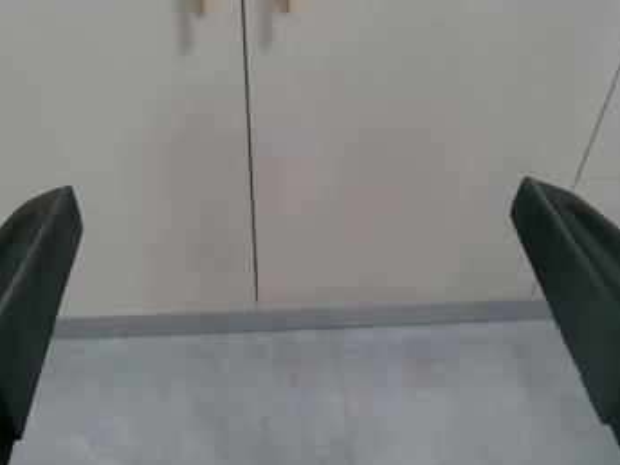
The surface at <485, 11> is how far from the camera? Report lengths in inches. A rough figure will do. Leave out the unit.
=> 24
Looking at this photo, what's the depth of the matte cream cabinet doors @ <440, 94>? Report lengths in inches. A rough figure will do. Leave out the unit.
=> 27
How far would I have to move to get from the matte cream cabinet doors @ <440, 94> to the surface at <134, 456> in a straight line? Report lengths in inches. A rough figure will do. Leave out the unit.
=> 25
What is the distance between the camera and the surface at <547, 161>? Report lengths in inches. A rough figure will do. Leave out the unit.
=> 30
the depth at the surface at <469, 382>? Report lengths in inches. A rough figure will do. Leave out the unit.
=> 37
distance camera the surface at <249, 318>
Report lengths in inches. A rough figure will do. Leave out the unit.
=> 38
